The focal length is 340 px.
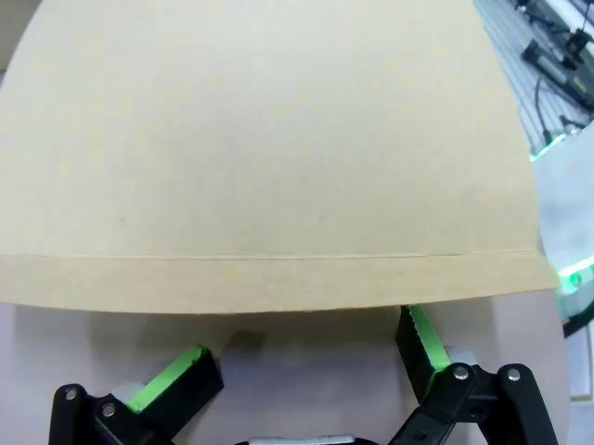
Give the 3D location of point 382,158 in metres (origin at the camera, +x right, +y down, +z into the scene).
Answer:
(0.032, -0.025, 0.120)

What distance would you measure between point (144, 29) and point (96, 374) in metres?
0.148

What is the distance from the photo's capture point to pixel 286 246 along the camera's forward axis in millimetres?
110

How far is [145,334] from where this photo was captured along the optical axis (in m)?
0.129

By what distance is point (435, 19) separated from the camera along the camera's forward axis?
0.431 feet

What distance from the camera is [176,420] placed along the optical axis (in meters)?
0.098

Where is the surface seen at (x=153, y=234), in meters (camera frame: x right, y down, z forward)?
(-0.047, 0.002, 0.102)

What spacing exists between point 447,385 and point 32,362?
17.3 cm

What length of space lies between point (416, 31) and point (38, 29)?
0.586 feet

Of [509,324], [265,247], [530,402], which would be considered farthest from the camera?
[509,324]

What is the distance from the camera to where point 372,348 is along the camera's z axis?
0.456ft

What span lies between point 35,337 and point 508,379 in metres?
0.192

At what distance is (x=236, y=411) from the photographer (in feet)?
0.397

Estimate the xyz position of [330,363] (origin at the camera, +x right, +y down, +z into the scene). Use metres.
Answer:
(0.014, 0.058, 0.134)

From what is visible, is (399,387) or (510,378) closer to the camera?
(510,378)

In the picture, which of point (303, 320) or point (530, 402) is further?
point (303, 320)

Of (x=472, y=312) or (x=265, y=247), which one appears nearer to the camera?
(x=265, y=247)

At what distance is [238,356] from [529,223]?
13.8 cm

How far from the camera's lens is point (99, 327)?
0.127 metres

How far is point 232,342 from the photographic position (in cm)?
13.3

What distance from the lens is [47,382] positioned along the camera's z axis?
11.3 centimetres

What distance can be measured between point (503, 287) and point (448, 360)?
1.14 inches

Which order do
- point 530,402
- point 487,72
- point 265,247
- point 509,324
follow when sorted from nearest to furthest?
point 530,402, point 265,247, point 487,72, point 509,324
